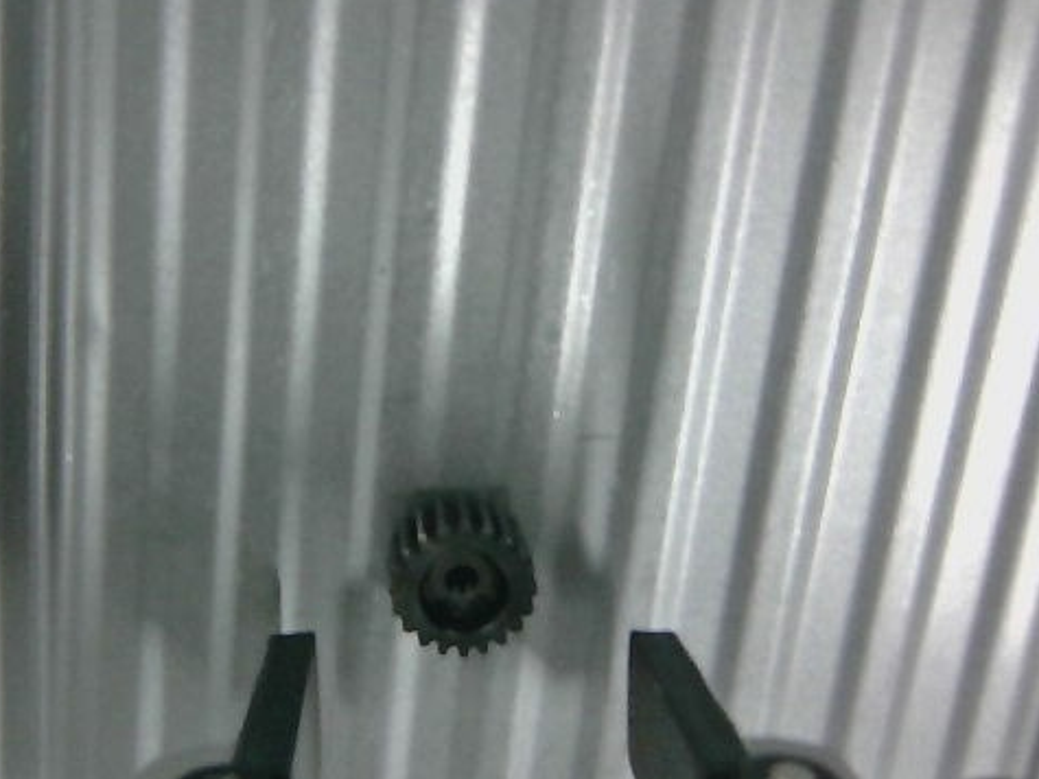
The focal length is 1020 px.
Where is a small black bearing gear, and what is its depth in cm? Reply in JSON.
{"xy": [462, 563], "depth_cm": 14.7}
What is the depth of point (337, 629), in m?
0.159
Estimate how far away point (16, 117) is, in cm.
14.1
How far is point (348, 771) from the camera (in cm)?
16.5
